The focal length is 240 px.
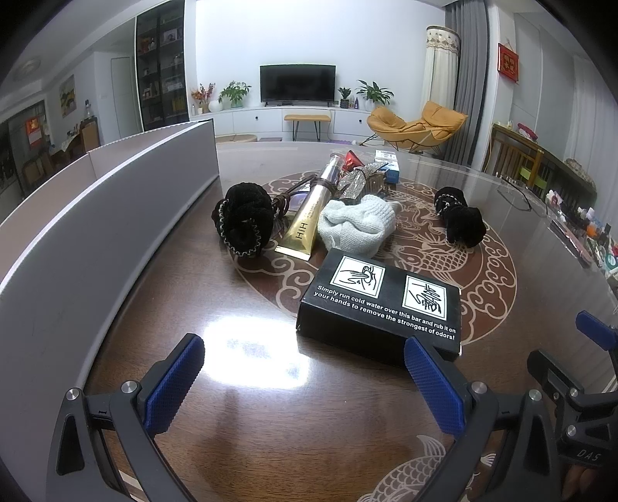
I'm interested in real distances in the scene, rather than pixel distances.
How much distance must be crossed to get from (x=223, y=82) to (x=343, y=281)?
10.713 ft

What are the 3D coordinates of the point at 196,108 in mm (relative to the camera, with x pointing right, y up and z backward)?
(-1395, 2095, -2375)

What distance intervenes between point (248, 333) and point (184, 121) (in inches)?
133.62

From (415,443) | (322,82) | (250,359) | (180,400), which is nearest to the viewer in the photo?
(180,400)

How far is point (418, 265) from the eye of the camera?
0.701 ft

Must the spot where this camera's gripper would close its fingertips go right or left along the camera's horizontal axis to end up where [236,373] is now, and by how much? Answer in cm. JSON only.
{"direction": "left", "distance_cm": 4.2}

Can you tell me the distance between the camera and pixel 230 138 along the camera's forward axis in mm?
2446

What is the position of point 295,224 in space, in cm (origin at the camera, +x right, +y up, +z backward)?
(-0.7, 4.2, -22.8)

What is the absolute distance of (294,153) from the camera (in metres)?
0.459

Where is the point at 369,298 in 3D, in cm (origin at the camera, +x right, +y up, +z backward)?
(4.0, -1.8, -13.8)

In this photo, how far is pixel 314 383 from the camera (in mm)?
134

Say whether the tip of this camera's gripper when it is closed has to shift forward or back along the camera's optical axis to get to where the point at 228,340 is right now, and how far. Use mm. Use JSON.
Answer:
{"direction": "forward", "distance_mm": 25}

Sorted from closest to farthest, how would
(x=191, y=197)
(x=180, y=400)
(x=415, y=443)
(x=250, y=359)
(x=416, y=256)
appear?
(x=180, y=400) < (x=415, y=443) < (x=250, y=359) < (x=416, y=256) < (x=191, y=197)

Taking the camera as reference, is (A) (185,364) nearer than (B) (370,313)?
Yes

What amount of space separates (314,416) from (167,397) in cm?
8.5

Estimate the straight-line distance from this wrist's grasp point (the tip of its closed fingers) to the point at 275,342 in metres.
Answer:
0.034

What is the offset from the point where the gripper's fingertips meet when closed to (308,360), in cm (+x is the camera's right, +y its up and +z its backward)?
(0.4, -2.5, -1.5)

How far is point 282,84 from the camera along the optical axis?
221.1cm

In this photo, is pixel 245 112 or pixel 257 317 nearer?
pixel 257 317

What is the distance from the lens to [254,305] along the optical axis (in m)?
0.177

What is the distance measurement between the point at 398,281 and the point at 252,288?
11.2 cm

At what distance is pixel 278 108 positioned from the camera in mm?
2317

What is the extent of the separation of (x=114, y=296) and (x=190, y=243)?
0.103m

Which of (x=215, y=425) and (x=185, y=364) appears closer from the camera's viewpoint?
(x=185, y=364)

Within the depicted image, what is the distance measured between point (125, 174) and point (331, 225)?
0.612ft

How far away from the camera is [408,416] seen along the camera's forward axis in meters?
0.114

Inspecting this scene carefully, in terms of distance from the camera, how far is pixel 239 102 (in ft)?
7.707
